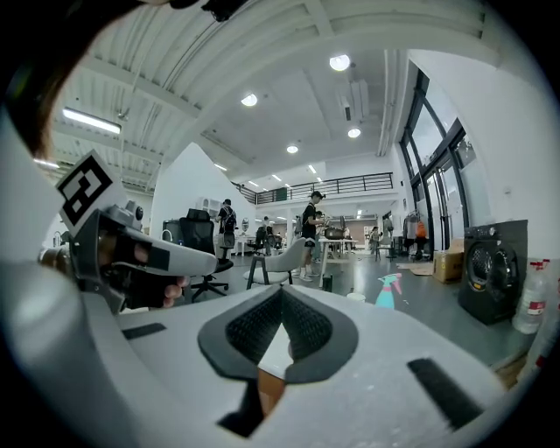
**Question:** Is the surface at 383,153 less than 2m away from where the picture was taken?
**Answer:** no

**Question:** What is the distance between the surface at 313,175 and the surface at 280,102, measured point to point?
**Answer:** 4.13m

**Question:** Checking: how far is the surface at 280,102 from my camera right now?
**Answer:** 4.05m

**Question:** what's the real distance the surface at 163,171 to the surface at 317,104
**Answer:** 5.35m

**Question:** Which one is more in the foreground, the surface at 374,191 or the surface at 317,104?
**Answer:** the surface at 317,104

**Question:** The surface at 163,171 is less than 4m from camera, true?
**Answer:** yes

